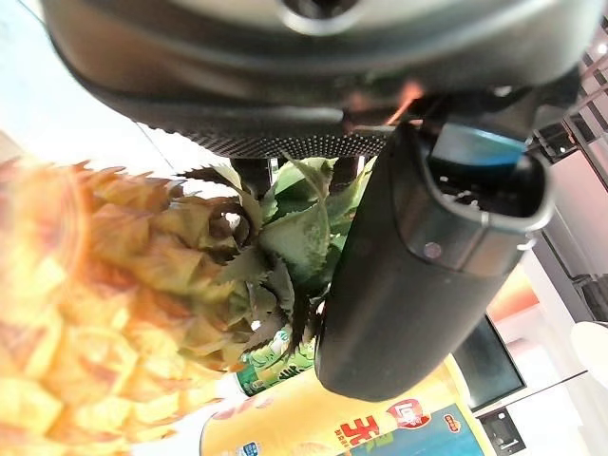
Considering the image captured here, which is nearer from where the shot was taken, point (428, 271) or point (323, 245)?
point (428, 271)

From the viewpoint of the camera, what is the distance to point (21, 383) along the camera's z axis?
6.3 centimetres

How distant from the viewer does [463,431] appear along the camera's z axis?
0.212 meters

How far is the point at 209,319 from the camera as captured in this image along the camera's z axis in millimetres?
79

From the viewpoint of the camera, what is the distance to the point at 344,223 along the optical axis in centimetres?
9.5

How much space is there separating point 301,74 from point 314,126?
1.4cm

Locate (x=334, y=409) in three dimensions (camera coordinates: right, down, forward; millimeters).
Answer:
(12, 122, 209)

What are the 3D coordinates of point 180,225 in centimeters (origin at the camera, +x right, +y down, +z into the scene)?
(-3.7, -0.4, 7.8)

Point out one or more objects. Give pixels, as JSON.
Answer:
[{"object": "yellow package", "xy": [379, 427]}]

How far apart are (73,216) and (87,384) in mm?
41

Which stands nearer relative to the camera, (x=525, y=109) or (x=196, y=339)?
(x=525, y=109)

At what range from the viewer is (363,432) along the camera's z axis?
0.211m

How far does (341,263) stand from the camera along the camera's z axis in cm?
7.5

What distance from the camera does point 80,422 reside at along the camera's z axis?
69 millimetres

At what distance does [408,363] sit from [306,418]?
0.555 feet

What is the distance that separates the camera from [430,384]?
0.680 feet

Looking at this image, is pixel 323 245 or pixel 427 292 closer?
pixel 427 292

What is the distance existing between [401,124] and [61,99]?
0.328m
